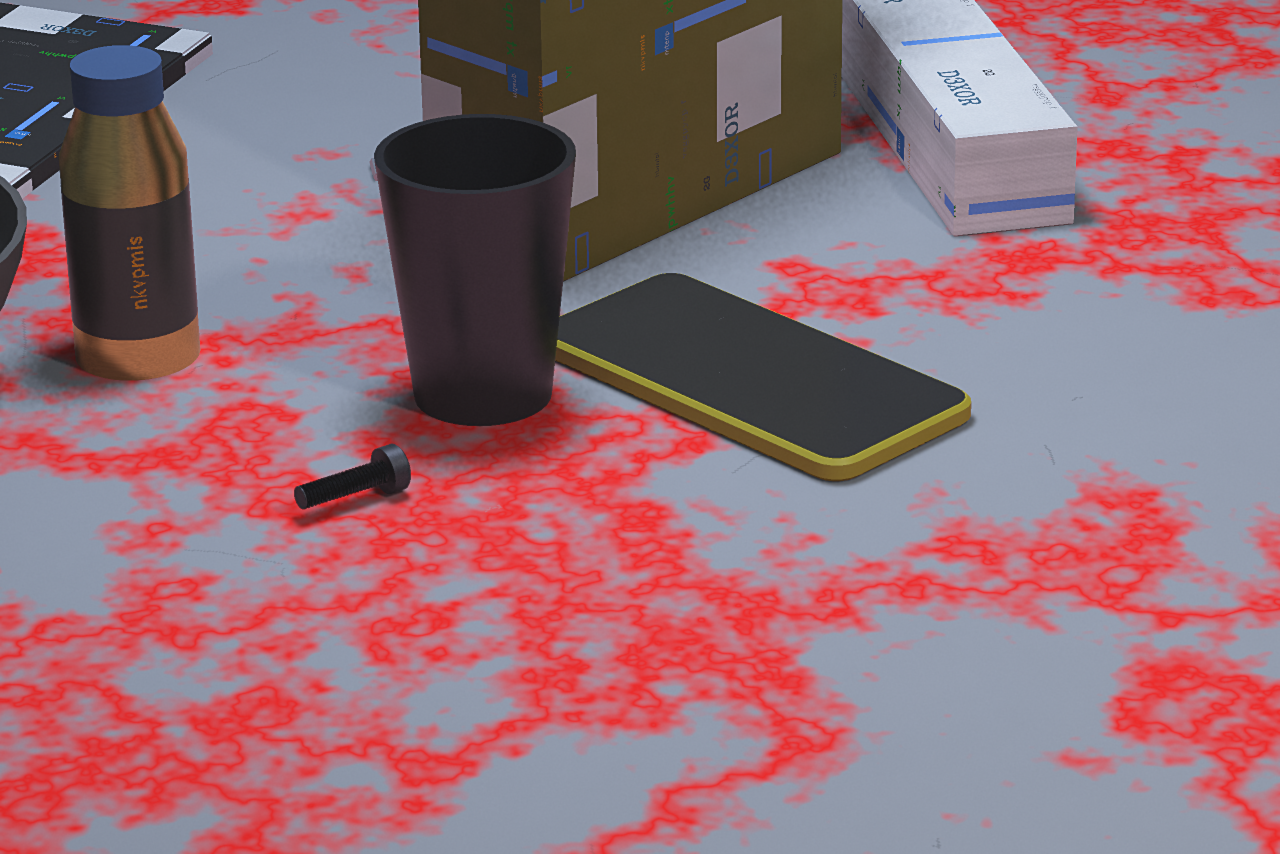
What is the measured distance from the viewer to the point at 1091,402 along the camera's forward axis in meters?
1.338

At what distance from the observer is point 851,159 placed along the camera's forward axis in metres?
1.520

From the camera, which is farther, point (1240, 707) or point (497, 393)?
point (497, 393)

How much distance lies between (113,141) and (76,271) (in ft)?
0.168

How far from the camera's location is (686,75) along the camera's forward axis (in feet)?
4.731

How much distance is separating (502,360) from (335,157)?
0.780 feet

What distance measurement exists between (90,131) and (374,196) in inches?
7.34

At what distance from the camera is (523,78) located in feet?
4.563

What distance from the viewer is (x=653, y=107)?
4.704 ft

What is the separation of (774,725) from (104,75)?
33.5 cm

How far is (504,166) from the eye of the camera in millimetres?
1340

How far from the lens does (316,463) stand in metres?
1.306

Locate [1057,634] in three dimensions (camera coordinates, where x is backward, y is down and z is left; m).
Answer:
(-1.203, 0.062, -0.124)

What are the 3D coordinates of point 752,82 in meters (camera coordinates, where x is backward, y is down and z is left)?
(-1.472, -0.125, -0.041)

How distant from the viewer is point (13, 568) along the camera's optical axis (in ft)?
4.090

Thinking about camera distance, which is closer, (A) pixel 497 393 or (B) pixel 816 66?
(A) pixel 497 393

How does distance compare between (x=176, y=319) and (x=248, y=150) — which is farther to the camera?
(x=248, y=150)
